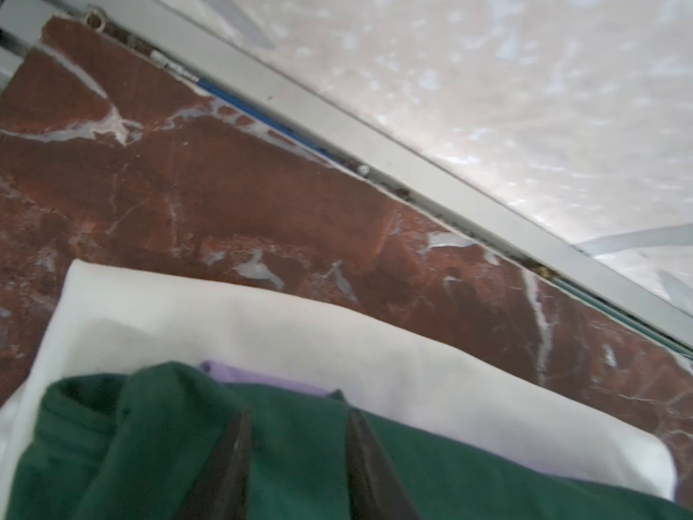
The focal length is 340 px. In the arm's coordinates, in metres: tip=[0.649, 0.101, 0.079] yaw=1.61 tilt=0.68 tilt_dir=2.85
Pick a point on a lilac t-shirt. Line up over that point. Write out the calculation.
Lilac t-shirt: pixel (261, 379)
Going straight down, the gripper lands at: (268, 396)
Gap right in the picture ≈ -0.004 m
Gap up in the picture ≈ 0.006 m
Picture right, in the arm's axes = (cos(yaw), sin(yaw)) = (cos(1.61), sin(1.61)) = (-0.039, 0.999)
Picture up, in the arm's axes = (-sin(yaw), cos(yaw)) = (-0.999, -0.039)
Move = gap right * picture right + gap up * picture up = -0.004 * (-0.039, 0.999) + 0.006 * (-0.999, -0.039) = (-0.006, -0.004) m
New position = tip + move = (0.649, 0.101) + (-0.006, -0.004) = (0.643, 0.097) m
Length of the move = sqrt((-0.006)^2 + (-0.004)^2) = 0.007 m
Lined up before the move (within 0.02 m)? 0.007 < 0.02, so yes
